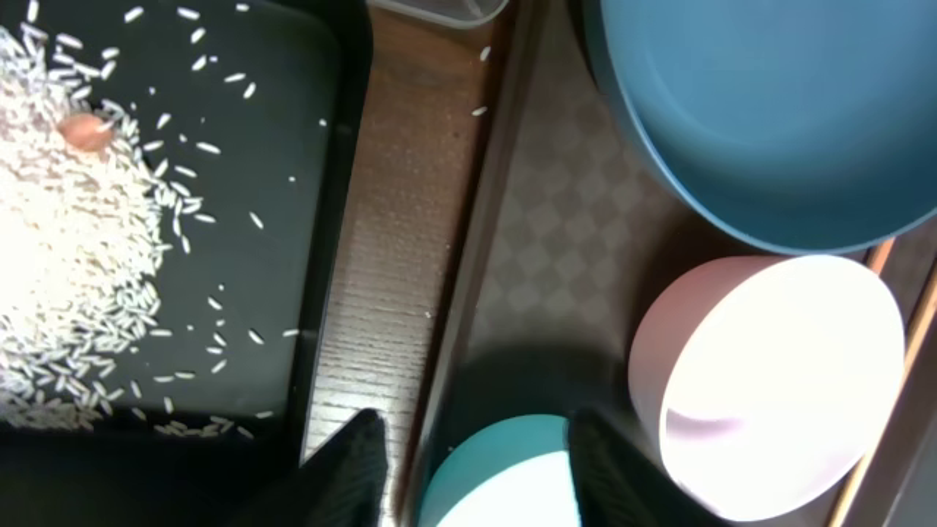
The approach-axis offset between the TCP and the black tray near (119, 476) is 5 cm.
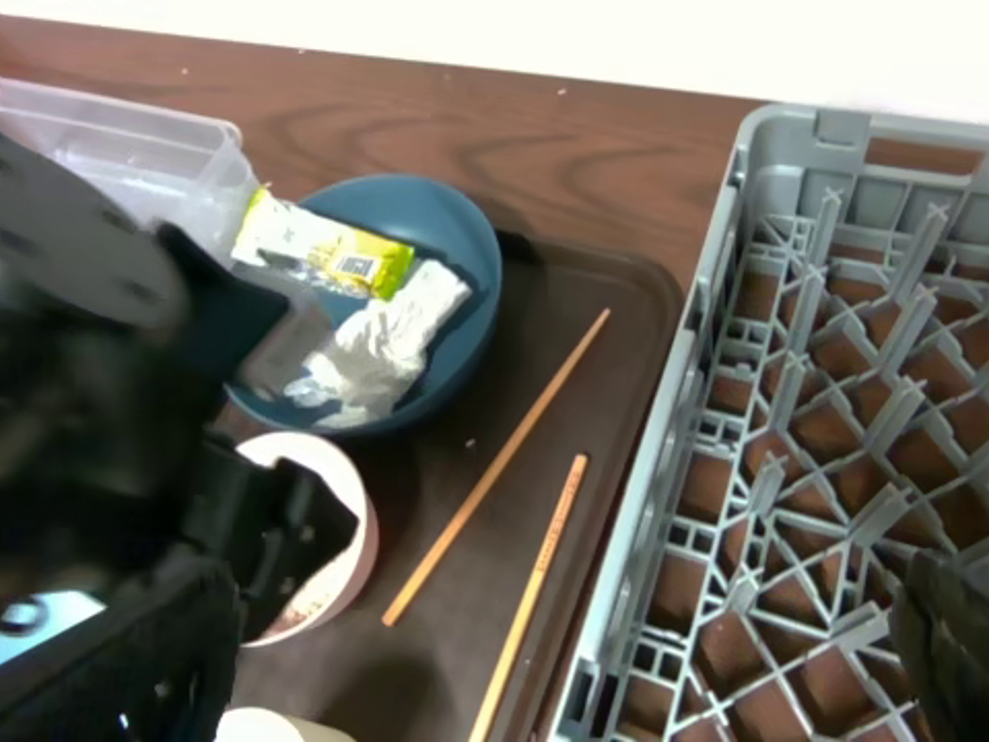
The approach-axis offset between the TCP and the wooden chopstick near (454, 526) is 25 cm.
